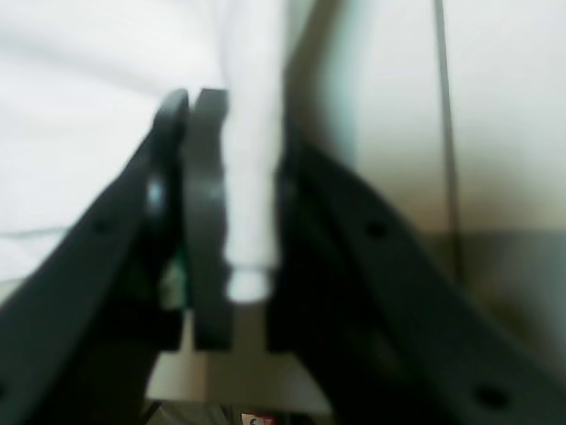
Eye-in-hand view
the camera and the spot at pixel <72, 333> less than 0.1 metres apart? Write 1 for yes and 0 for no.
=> 1
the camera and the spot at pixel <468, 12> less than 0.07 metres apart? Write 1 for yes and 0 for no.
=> 0
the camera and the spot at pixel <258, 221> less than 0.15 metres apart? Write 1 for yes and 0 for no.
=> 1
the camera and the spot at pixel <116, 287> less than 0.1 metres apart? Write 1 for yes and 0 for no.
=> 1
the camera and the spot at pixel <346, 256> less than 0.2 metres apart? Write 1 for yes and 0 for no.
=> 1
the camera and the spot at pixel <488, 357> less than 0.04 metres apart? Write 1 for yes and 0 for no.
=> 0
